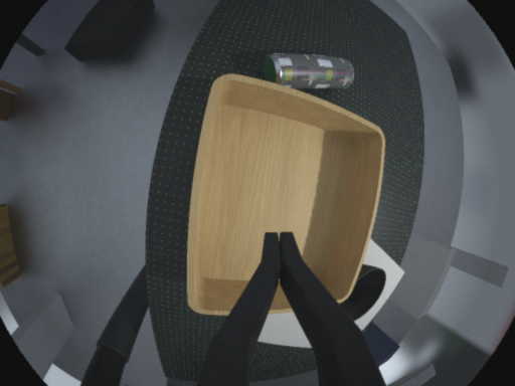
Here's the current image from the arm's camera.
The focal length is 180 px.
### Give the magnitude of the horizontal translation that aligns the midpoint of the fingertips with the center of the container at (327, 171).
51 mm

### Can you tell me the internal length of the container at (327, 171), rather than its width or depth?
240 mm

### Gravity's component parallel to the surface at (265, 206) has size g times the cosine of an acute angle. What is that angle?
90 deg

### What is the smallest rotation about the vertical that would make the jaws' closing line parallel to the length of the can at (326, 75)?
14 deg

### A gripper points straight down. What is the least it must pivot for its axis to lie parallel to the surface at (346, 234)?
0 deg

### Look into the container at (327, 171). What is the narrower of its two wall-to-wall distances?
210 mm

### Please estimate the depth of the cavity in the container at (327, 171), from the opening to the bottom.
69 mm

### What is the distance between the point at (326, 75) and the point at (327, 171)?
141 mm

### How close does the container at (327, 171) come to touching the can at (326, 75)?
24 mm

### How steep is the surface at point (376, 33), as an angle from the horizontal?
0 deg

